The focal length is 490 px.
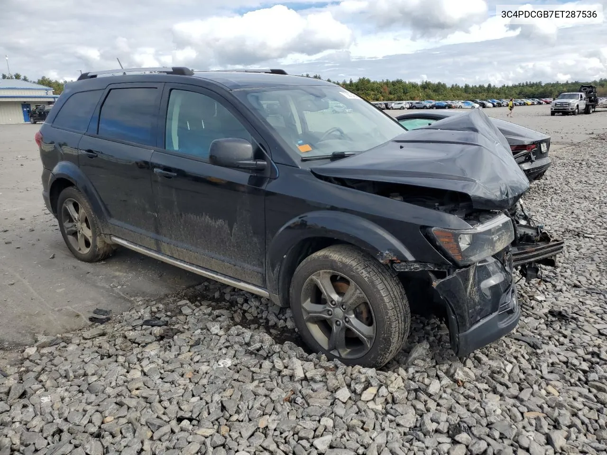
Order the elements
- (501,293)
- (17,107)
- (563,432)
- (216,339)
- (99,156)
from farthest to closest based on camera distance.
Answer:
(17,107)
(99,156)
(216,339)
(501,293)
(563,432)

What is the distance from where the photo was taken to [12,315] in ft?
13.9

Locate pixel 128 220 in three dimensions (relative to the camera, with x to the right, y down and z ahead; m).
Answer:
(-1.63, -0.06, 4.58)

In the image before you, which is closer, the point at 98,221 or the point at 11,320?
the point at 11,320

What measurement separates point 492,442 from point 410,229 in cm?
119

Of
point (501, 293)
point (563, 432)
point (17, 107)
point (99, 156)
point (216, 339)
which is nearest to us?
point (563, 432)

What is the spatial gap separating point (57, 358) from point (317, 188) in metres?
2.19

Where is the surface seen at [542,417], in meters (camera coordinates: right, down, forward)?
(1.31, 1.04, 2.70)

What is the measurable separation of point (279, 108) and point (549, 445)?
9.18 feet

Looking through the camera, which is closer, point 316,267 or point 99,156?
point 316,267

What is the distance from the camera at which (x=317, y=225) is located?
3.13 m

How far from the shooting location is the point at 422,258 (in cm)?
285

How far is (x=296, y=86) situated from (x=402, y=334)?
2.29m

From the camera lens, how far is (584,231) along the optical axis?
20.9 ft

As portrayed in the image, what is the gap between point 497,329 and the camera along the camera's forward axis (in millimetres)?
3020

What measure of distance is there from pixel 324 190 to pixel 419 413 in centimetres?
144

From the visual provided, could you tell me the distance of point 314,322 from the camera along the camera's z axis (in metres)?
3.39

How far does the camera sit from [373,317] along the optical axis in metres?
3.03

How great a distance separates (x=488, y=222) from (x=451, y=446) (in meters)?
1.28

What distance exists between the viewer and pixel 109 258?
548 cm

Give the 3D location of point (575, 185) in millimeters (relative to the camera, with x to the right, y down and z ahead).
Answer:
(5328, -821, 9625)

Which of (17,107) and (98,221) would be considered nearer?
(98,221)

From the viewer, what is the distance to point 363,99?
15.5 ft
